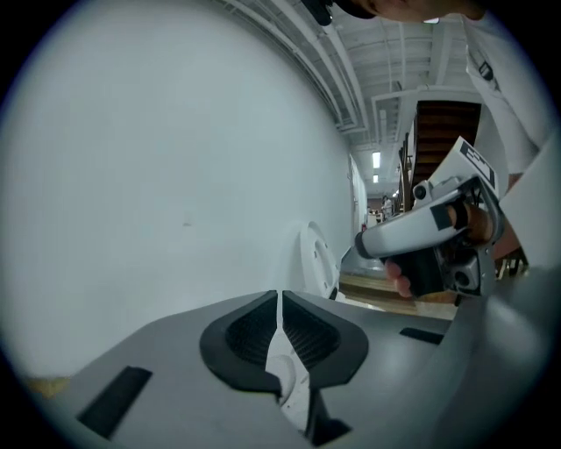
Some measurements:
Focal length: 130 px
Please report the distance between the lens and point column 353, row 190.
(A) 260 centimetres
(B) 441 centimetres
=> (A)
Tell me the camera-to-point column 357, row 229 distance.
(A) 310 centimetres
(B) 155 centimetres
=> (A)
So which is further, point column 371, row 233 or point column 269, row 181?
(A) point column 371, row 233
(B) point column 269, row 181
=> (B)
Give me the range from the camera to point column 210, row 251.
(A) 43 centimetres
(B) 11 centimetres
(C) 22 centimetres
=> (A)
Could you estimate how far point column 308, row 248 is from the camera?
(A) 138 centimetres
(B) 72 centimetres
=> (B)
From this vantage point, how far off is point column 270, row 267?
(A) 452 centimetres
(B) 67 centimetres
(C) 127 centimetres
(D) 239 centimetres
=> (B)
